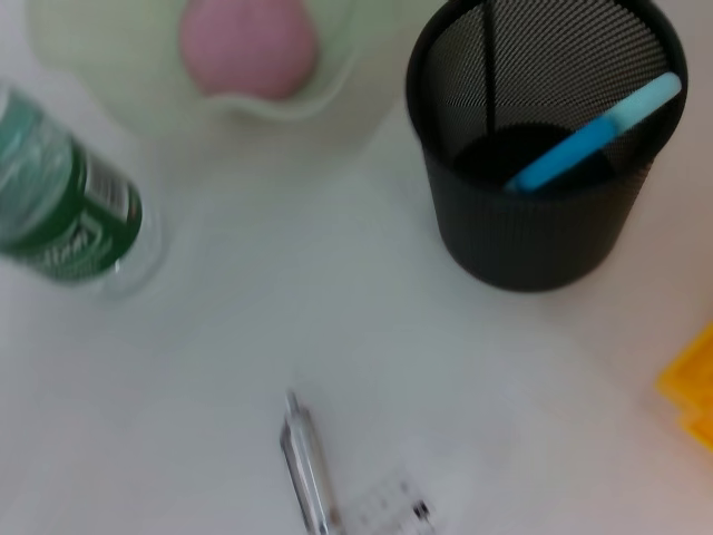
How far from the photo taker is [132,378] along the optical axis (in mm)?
310

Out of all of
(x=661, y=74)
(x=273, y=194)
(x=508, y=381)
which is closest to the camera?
(x=661, y=74)

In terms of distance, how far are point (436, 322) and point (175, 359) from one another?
12.0 cm

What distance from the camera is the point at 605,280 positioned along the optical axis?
0.944ft

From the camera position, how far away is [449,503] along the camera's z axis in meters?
0.271

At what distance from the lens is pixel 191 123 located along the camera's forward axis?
349 millimetres

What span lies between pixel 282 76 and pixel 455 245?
0.111m

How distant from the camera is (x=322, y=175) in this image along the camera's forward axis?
0.327 metres

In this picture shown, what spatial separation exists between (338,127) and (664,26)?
16.5 centimetres

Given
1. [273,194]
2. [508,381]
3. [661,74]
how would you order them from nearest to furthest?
[661,74]
[508,381]
[273,194]

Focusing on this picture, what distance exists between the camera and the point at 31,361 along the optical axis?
1.055 feet

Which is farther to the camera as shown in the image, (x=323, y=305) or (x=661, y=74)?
(x=323, y=305)

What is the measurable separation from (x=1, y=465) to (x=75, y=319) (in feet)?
0.235

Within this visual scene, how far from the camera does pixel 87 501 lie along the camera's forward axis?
0.969ft

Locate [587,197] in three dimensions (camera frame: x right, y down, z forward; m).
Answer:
(0.066, -0.021, 0.199)

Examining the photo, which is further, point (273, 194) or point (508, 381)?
point (273, 194)

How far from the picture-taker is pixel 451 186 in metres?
0.216

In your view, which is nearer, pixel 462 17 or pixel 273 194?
pixel 462 17

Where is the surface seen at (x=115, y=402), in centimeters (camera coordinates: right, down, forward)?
(-11.2, 6.1, 30.8)

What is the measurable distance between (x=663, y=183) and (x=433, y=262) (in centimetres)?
10.5

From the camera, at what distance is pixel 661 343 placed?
0.276 m

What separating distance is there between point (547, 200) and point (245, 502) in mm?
179

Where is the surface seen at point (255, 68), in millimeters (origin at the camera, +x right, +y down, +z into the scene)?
(-48, -90, 303)
